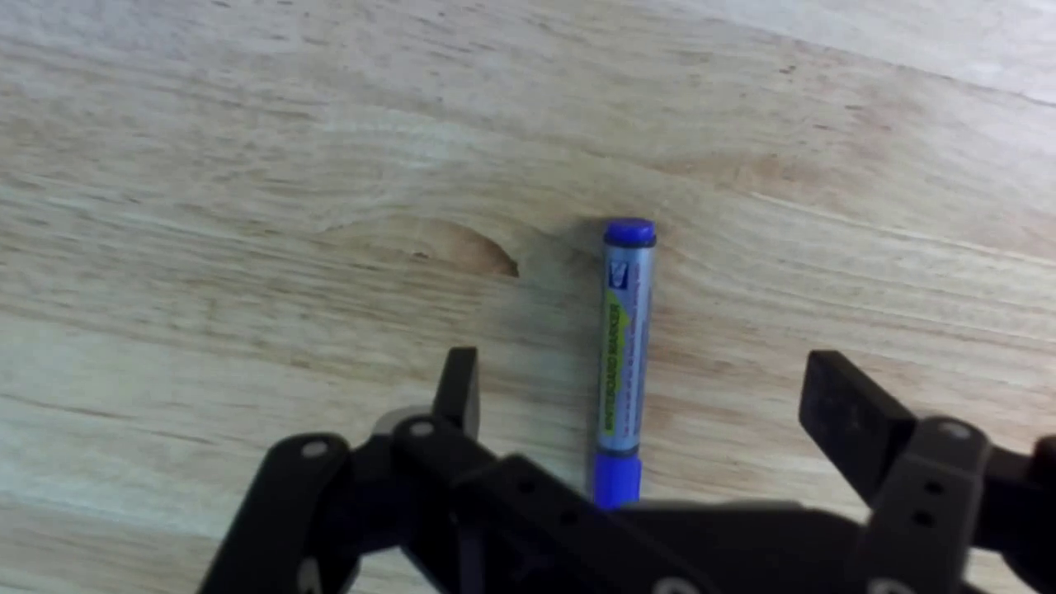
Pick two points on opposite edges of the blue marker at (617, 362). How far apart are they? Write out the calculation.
Physical size ~ 1.7 cm
Edge pixels: (601, 362), (645, 364)
Apparent size = sqrt((645 - 601)**2 + (364 - 362)**2) = 44 px
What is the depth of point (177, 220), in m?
0.23
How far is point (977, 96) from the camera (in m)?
0.21
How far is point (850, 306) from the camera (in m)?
0.24
